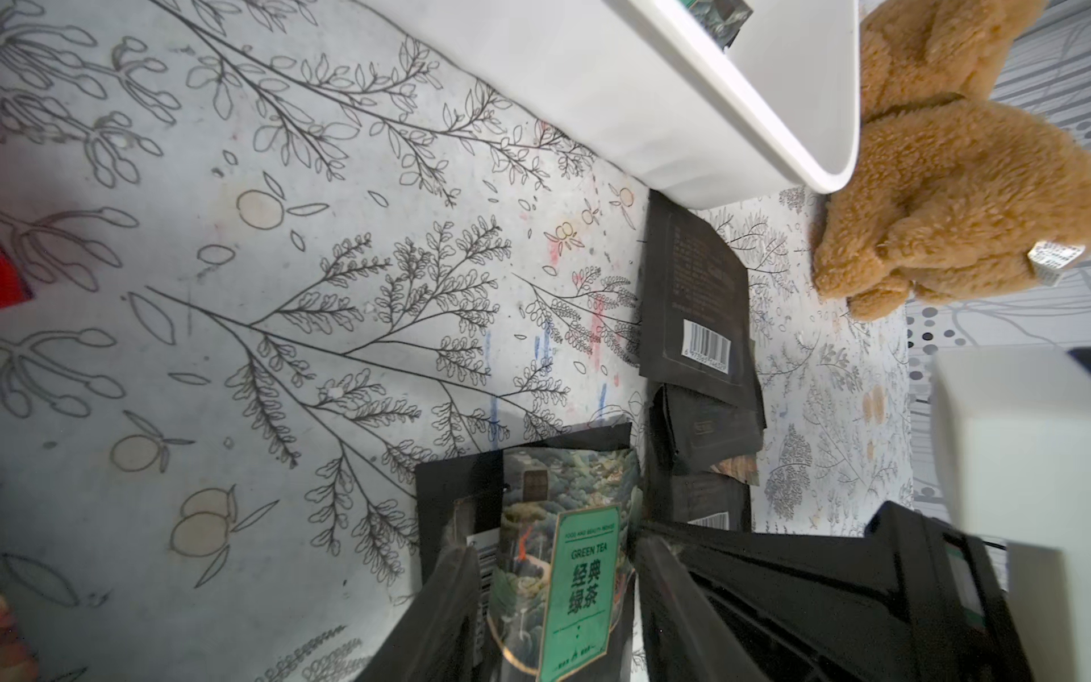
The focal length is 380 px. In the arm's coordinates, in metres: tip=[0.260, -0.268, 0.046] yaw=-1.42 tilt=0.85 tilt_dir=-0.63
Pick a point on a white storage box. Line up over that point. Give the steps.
White storage box: pixel (679, 107)
Spot straight below the gripper: (507, 535)
Gap right in the picture ≈ 0.036 m
Gap up in the picture ≈ 0.119 m
Picture right, in the arm's axes = (cos(yaw), sin(yaw)) = (cos(-1.42), sin(-1.42)) = (0.150, -0.989)
Picture up, in the arm's axes = (-sin(yaw), cos(yaw)) = (0.989, 0.150)
Move = gap right · picture right + gap up · picture up = 0.036 · (0.150, -0.989) + 0.119 · (0.989, 0.150) = (0.123, -0.018) m
Target = tip + move = (0.260, -0.268) + (0.123, -0.018) = (0.383, -0.286) m
Length of the move = √(0.123² + (-0.018)²) = 0.124 m
Lined up before the move (within 0.02 m)? 0.124 ≥ 0.02, so no
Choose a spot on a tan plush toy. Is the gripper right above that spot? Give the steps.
Tan plush toy: pixel (956, 178)
Spot straight below the gripper: (507, 535)
Gap right in the picture ≈ 0.303 m
Gap up in the picture ≈ 0.168 m
Picture right, in the arm's axes = (cos(yaw), sin(yaw)) = (cos(-1.42), sin(-1.42)) = (0.150, -0.989)
Picture up, in the arm's axes = (-sin(yaw), cos(yaw)) = (0.989, 0.150)
Move = gap right · picture right + gap up · picture up = 0.303 · (0.150, -0.989) + 0.168 · (0.989, 0.150) = (0.212, -0.274) m
Target = tip + move = (0.260, -0.268) + (0.212, -0.274) = (0.472, -0.542) m
Length of the move = √(0.212² + (-0.274)²) = 0.346 m
Lined up (within 0.02 m)? 0.346 ≥ 0.02, so no
